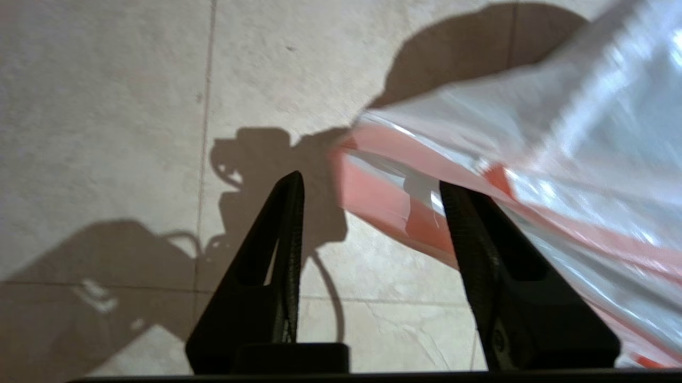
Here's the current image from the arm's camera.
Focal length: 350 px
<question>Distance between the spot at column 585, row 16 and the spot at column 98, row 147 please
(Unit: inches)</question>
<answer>Somewhere around 21.1 inches.</answer>
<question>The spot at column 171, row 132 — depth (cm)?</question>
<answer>About 34.1 centimetres from the camera.</answer>
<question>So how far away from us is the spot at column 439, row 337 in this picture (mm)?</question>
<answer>It's 388 millimetres away.</answer>
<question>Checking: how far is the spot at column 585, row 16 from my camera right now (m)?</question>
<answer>It's roughly 0.382 metres from the lens.</answer>
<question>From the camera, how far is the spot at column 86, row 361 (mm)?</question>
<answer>Depth: 351 millimetres.</answer>
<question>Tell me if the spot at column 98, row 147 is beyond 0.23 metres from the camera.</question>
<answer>yes</answer>
